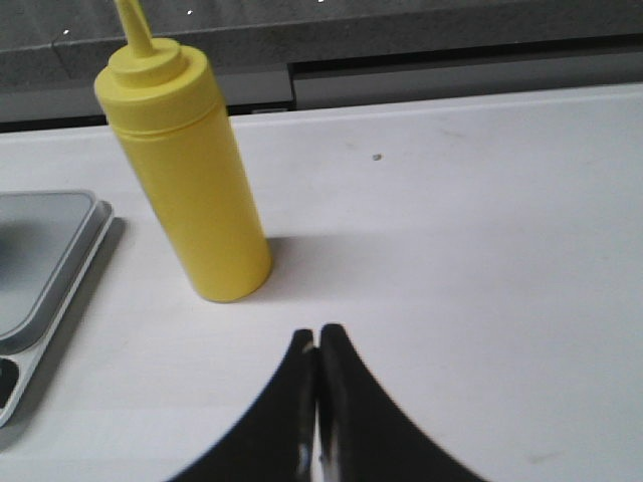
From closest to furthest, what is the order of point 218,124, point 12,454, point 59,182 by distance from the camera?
point 218,124 → point 12,454 → point 59,182

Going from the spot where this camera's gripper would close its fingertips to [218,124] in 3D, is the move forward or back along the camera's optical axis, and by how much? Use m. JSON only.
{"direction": "forward", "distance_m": 0.144}

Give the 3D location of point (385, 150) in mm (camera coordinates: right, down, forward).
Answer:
(55, -73, 451)

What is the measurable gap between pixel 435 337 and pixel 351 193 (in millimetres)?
152

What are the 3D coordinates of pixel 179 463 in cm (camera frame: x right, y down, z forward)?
(-8.0, 12.8, 27.2)

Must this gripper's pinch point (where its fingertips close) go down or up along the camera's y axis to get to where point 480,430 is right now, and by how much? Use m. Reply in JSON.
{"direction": "down", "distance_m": 0.075}

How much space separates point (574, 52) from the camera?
0.479 m

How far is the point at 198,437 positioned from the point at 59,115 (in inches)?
16.72

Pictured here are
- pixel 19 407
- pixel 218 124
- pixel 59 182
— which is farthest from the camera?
pixel 59 182

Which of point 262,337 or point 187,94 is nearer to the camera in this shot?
point 187,94

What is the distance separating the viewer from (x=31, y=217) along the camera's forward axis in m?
0.382

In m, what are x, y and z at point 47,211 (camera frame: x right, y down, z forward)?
(-0.216, -0.014, 0.386)

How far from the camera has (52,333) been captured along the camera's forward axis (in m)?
0.344

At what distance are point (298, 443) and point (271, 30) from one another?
0.439 m

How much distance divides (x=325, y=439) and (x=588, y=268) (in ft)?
0.953

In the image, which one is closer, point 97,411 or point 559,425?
point 559,425

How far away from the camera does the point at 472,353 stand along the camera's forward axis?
29.7 centimetres

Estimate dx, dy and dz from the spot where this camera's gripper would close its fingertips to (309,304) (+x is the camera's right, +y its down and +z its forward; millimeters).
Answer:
(-11, 19, 219)

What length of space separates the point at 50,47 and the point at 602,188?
50.2 cm

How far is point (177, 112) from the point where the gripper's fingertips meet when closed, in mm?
170

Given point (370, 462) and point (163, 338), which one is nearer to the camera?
point (370, 462)

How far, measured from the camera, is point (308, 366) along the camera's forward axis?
9.2 cm

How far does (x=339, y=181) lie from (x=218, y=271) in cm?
15.1

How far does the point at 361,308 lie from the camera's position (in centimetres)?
33.0

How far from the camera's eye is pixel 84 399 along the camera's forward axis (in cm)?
30.6

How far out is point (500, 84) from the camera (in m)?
0.497

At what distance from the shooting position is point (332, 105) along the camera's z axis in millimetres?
522
